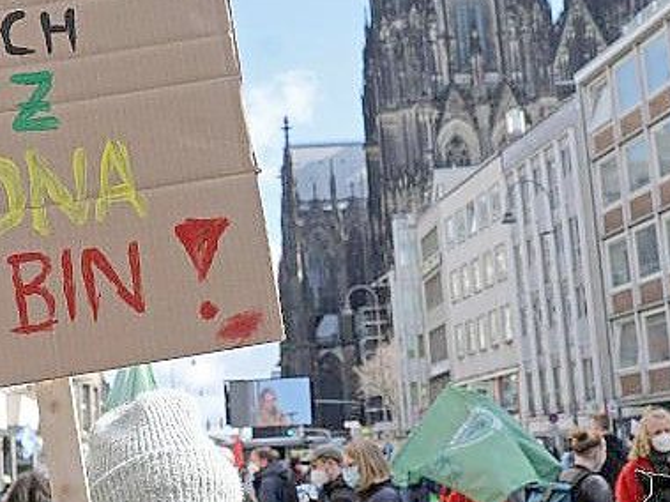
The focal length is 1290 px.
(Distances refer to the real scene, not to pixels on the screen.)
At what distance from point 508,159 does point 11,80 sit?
177ft

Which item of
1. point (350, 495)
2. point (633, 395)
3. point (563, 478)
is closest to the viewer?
point (563, 478)

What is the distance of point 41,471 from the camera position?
1048 centimetres

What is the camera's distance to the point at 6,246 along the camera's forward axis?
258 centimetres

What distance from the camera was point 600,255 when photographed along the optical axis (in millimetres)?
45390

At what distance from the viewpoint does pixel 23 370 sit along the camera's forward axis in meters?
2.51

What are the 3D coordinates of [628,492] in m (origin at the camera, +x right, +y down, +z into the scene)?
(1.65, 1.36, 7.22)

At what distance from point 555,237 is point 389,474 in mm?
43607

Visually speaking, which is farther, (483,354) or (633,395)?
(483,354)

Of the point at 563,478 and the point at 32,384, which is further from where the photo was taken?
the point at 563,478

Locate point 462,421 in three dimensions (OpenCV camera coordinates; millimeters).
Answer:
(1162, 1557, 11771)

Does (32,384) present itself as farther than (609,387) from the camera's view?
No

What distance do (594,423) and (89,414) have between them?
2268 inches

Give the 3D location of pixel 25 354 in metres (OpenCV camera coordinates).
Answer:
(-0.60, 0.20, 2.54)

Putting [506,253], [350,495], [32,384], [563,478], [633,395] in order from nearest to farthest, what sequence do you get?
[32,384]
[563,478]
[350,495]
[633,395]
[506,253]

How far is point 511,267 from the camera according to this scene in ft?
188

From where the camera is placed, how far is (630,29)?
135 ft

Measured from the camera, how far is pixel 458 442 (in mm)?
11190

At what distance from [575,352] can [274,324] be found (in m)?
48.9

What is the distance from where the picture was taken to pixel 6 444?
50.6 metres

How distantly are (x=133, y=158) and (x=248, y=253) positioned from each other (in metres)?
0.30

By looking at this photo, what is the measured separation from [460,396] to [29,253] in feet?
32.1

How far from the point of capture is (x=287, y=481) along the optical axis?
1189cm
